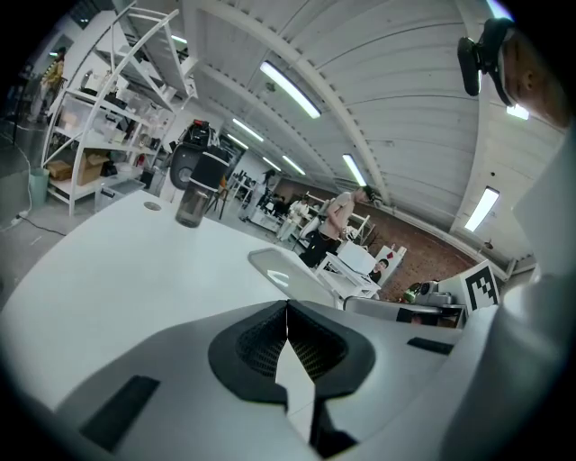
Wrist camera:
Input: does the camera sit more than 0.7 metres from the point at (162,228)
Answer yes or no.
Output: No
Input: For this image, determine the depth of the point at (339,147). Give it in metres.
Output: Around 3.01 metres
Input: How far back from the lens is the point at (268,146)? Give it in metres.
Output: Around 4.84 metres
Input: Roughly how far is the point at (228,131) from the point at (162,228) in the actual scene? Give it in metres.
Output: Around 6.14 metres
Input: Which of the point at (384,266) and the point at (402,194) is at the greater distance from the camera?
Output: The point at (402,194)
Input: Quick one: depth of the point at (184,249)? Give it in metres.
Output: Around 0.28 metres
